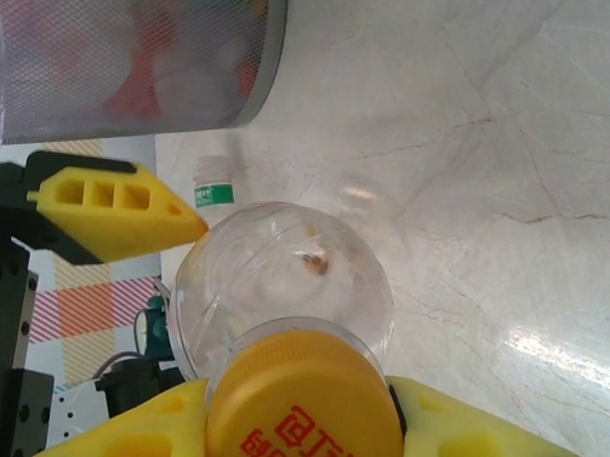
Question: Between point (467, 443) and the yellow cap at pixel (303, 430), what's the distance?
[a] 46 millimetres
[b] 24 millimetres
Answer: b

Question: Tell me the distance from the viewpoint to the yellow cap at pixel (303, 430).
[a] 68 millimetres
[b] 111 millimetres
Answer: a

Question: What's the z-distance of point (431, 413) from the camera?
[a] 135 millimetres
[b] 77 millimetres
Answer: b

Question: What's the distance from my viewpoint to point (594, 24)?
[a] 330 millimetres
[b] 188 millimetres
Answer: b

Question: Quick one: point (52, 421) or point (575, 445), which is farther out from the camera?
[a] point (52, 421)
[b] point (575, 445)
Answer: a

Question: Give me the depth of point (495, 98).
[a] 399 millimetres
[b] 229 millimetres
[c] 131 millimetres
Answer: b

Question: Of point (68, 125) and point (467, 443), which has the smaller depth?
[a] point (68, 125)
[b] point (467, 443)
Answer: b

